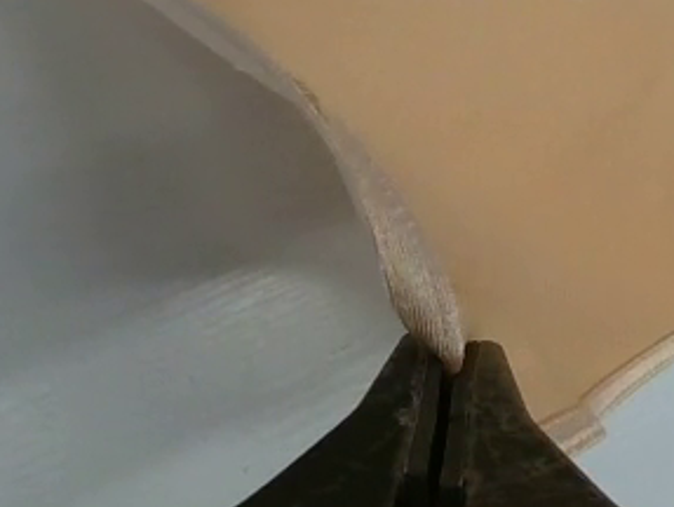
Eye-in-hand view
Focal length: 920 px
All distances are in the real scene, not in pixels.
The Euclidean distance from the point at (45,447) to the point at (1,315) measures three centimetres.
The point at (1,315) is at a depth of eighteen centimetres.
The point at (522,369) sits twenty-four centimetres from the camera.
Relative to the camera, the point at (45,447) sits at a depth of nineteen centimetres.
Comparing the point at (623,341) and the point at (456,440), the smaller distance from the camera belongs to the point at (456,440).
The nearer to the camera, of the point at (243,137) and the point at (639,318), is the point at (243,137).
